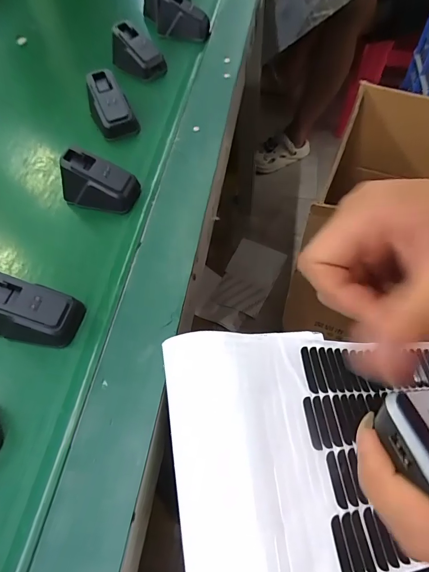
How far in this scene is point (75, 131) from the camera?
113.1 centimetres

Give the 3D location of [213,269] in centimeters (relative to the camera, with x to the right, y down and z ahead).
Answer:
(0.0, -4.8, 118.9)

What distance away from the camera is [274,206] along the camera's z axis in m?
1.328

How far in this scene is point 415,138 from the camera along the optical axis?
748 mm

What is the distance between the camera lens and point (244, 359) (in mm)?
240

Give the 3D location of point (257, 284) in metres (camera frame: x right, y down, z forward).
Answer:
(0.145, 0.003, 1.149)

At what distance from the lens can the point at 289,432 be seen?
8.90 inches

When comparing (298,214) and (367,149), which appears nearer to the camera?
(367,149)

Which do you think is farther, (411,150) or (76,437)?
(411,150)

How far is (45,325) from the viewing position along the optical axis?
264 mm

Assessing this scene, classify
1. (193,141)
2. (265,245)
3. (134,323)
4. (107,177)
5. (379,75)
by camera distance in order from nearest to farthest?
(134,323), (107,177), (193,141), (265,245), (379,75)

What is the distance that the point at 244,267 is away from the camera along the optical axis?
116.7cm

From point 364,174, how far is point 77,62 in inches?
32.24

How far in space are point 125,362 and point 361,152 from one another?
767 millimetres

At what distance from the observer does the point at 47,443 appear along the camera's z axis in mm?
237

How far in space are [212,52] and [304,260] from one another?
444mm

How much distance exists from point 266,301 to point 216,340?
0.906m

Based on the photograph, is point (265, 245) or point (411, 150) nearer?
point (411, 150)

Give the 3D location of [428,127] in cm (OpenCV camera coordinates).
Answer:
(43.2, -31.4, 72.6)

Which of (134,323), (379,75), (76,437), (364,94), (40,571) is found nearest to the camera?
(40,571)

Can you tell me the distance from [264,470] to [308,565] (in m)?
0.060

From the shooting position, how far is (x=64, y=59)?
1021 mm

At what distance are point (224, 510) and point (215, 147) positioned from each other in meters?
0.352
